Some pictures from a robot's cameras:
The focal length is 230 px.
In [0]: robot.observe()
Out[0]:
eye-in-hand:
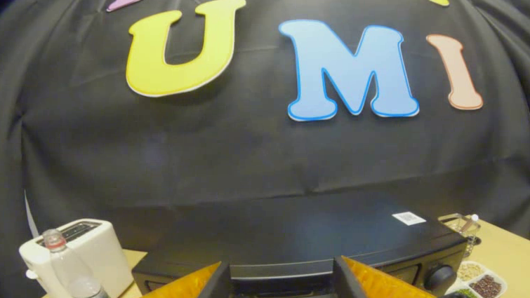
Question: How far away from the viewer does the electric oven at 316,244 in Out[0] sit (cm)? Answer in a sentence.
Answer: It's roughly 21 cm from the lens.

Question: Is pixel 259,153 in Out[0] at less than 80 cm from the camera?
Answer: Yes

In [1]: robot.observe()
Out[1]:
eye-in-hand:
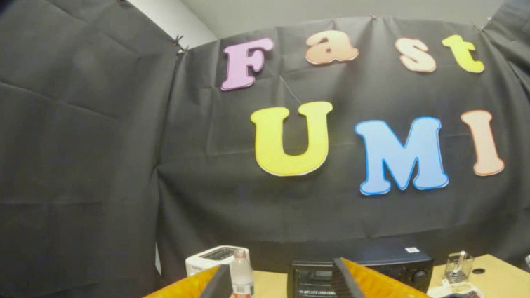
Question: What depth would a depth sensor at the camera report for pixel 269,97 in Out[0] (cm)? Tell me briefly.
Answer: 50 cm or so.

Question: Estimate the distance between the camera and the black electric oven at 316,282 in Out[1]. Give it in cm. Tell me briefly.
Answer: 53 cm or so.

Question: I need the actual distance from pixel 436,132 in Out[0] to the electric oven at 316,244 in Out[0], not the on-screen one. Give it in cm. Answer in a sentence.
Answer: That's roughly 53 cm.

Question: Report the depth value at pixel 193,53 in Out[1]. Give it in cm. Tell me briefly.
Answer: About 133 cm from the camera.

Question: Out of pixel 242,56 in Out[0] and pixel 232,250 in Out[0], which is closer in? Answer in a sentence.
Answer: Pixel 232,250 in Out[0] is closest.

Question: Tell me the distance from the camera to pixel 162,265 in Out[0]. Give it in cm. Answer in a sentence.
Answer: The camera is 17 cm from pixel 162,265 in Out[0].

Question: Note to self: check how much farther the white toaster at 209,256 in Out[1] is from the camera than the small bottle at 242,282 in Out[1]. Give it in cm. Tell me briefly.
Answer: Estimated 11 cm.

